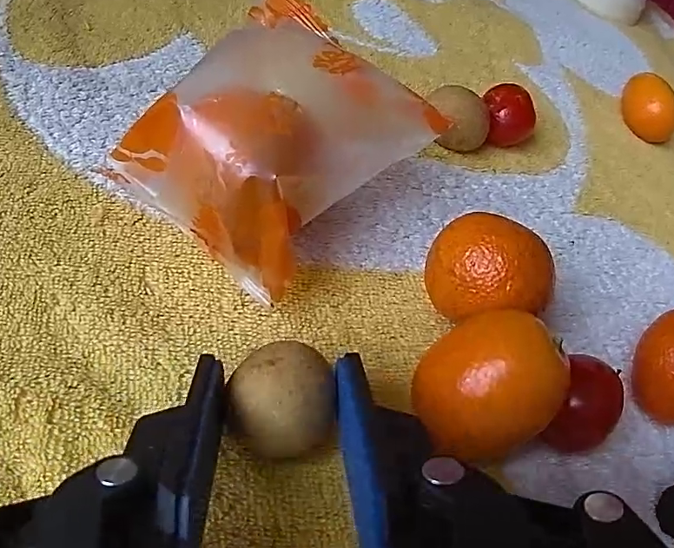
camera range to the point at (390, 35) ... 27.2 cm
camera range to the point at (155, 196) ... 15.1 cm
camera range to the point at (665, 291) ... 20.7 cm
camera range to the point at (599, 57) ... 33.5 cm
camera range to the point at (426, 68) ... 26.1 cm
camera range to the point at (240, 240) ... 13.8 cm
